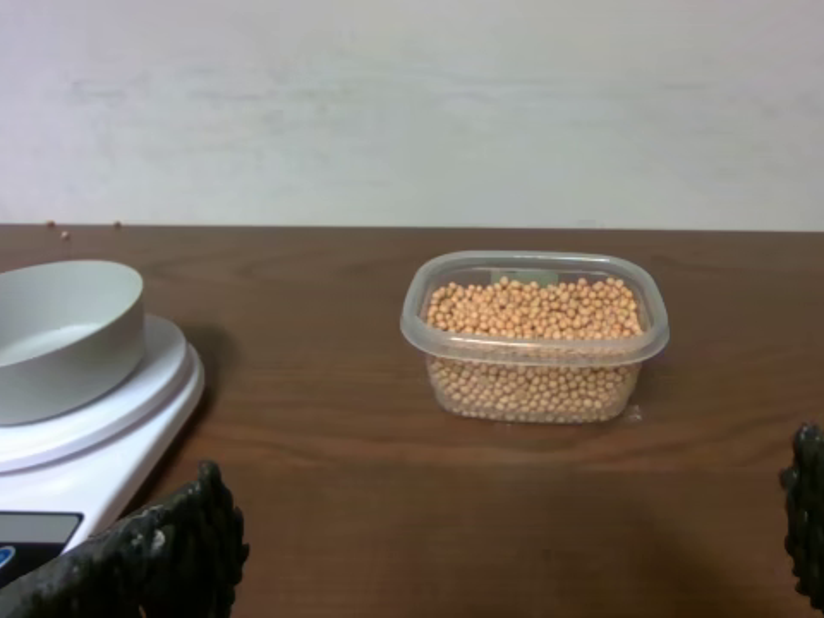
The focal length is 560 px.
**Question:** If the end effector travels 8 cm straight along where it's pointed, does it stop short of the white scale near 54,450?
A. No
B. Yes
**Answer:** B

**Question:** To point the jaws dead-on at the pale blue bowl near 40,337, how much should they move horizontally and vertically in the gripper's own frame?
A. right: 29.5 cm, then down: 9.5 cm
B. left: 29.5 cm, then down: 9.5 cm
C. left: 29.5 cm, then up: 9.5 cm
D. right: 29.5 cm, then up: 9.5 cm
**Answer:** B

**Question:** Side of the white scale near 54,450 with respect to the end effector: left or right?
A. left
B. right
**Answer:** A

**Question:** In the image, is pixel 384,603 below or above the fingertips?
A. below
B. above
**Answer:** A

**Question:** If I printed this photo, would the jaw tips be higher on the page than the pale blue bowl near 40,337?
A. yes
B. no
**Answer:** B

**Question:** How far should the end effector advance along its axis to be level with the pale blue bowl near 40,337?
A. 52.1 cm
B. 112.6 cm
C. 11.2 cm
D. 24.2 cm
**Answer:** D

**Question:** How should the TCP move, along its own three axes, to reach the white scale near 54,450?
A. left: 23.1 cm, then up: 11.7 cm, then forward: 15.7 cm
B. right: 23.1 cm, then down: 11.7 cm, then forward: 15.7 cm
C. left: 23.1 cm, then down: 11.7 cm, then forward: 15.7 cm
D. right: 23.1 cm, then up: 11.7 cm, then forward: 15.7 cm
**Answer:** C

